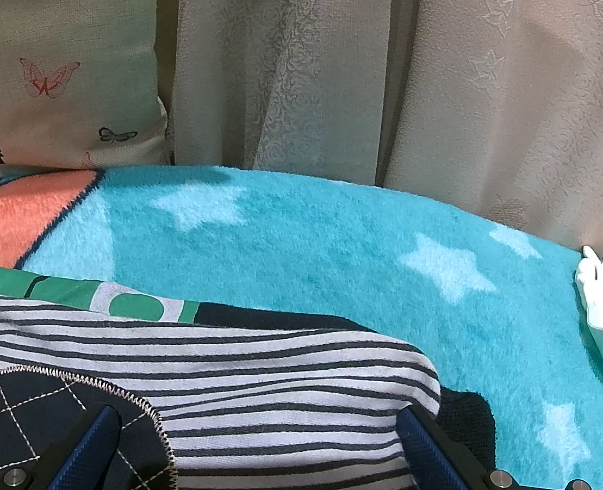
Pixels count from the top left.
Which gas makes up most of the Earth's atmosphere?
Nitrogen
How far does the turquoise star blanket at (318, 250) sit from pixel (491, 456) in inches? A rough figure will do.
Approximately 5 inches.
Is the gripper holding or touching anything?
Its fingers are at the striped cloth and may be touching it, but it doesn't clearly have anything gripped.
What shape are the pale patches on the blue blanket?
They are shaped like five-pointed stars.
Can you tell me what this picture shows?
A gripper is over a black and white striped piece of fabric lying on a fuzzy turquoise blanket, with a butterfly-patterned cushion and pale curtains behind.
